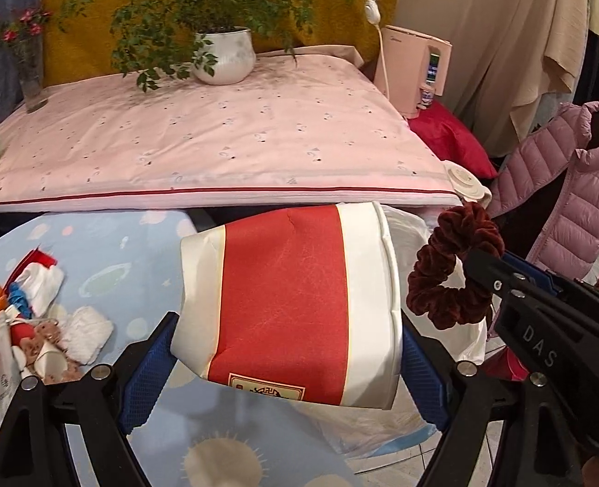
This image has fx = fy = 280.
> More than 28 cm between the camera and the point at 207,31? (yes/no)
yes
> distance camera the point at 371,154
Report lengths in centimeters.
about 40.5 cm
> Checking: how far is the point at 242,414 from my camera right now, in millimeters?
about 200 mm
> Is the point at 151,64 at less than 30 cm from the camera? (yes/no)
no
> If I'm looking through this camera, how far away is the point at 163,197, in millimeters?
about 334 mm
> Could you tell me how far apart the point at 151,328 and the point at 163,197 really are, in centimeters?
about 17.4 cm
